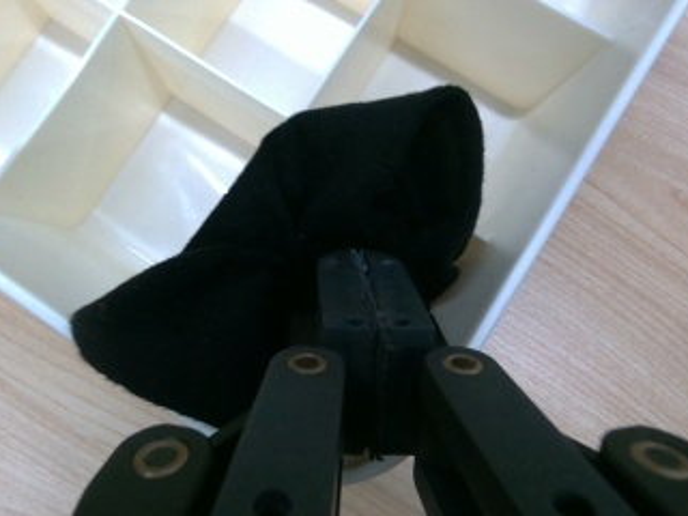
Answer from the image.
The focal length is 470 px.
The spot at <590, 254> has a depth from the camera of 16.8 centimetres.
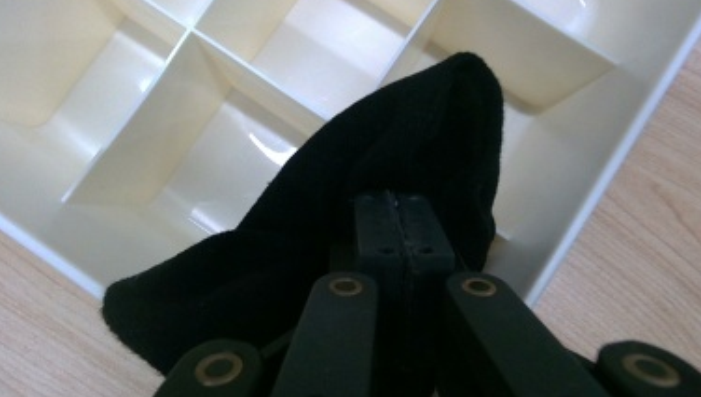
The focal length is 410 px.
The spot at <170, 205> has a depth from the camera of 16.4 centimetres.
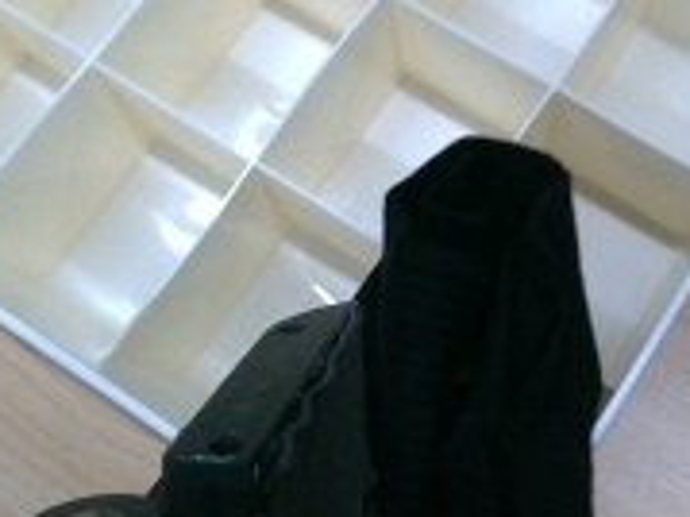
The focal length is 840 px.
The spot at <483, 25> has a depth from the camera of 29.2 centimetres.
